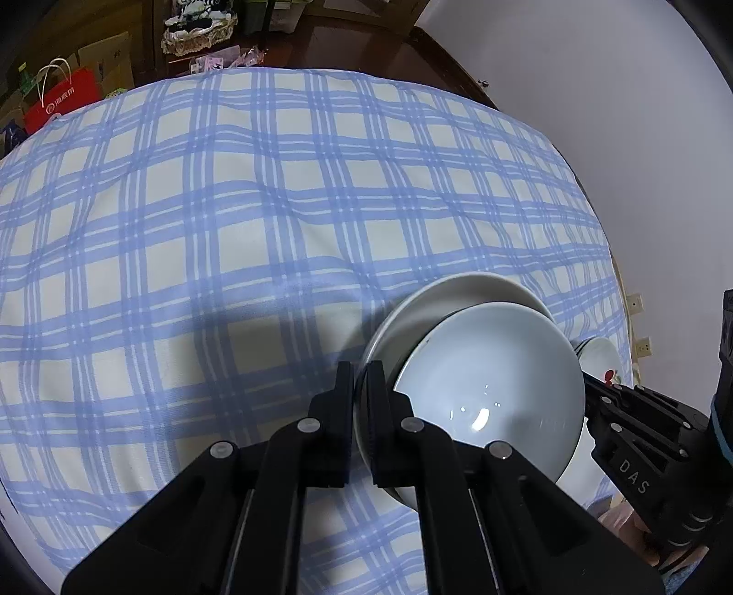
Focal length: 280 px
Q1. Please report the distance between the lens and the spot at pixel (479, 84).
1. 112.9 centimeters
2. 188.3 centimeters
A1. 1. 112.9 centimeters

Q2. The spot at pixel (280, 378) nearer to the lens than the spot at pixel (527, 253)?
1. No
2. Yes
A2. 2. Yes

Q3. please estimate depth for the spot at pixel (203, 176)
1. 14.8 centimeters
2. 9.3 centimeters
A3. 1. 14.8 centimeters

